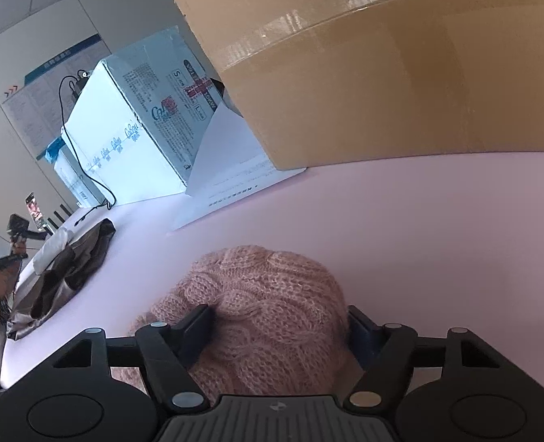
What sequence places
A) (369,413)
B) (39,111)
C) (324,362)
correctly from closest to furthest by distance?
(369,413)
(324,362)
(39,111)

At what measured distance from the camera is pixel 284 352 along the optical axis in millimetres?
100

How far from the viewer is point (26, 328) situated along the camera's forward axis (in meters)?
0.408

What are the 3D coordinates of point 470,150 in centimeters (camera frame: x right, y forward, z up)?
(16.9, 21.3, 6.3)

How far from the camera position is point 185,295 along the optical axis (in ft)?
0.431

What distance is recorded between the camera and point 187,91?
0.475m

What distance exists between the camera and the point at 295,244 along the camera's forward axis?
24.2 centimetres

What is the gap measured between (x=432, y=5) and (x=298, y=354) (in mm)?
228

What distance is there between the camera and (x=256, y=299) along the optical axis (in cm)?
11.9

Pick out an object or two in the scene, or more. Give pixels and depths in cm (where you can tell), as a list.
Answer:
- white printed box (123, 144): 49.8 cm
- pink cable-knit sweater (269, 293)
- pink table (467, 233): 16.3 cm
- large brown cardboard box (427, 71): 18.9 cm

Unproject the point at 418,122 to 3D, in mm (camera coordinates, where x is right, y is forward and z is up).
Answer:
(123, 225, 85)

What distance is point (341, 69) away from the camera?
228 millimetres

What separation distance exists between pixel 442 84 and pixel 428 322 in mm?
174

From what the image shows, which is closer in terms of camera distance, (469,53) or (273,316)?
(273,316)

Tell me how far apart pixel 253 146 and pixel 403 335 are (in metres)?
0.475

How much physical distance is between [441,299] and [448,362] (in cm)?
8.8

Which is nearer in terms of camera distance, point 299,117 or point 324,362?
point 324,362

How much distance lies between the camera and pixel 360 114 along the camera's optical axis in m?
0.251
